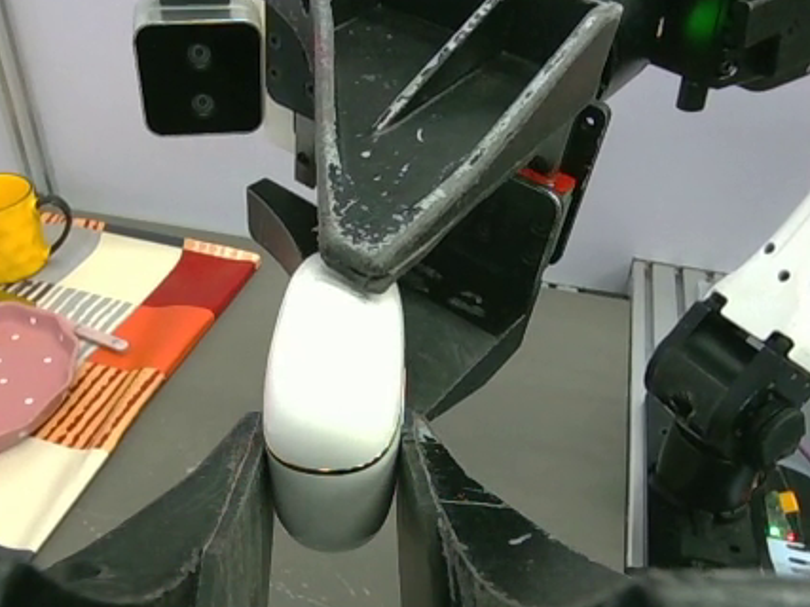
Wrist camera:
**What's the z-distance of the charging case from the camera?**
approximately 0.115 m

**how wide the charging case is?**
approximately 0.022 m

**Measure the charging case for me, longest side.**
approximately 0.048 m

